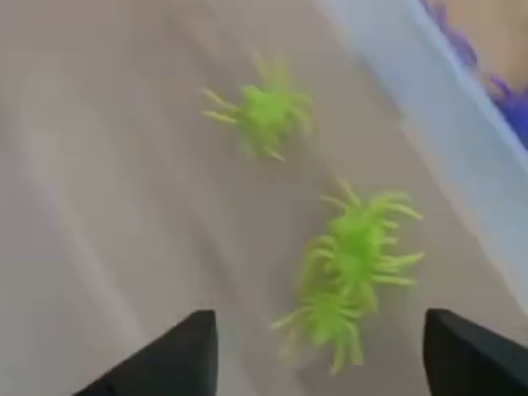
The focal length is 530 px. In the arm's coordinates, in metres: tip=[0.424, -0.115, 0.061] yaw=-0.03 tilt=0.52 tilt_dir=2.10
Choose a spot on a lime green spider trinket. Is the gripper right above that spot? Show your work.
Lime green spider trinket: at (350, 265)
Where the gripper would land: (365, 314)
Gap right in the image ≈ -0.004 m
Gap up in the image ≈ 0.015 m
Image right, in the arm's axes = (cos(yaw), sin(yaw)) = (cos(-0.03), sin(-0.03)) = (1.000, -0.030)
Image up, in the arm's axes = (-sin(yaw), cos(yaw)) = (0.030, 1.000)
Move = gap right · image right + gap up · image up = -0.004 · (1.000, -0.030) + 0.015 · (0.030, 1.000) = (-0.004, 0.015) m
Target = tip + move = (0.424, -0.115) + (-0.004, 0.015) = (0.420, -0.100) m
Distance to move = √((-0.004)² + 0.015²) = 0.016 m
Lined up (within 0.02 m)? 0.016 < 0.02, so yes
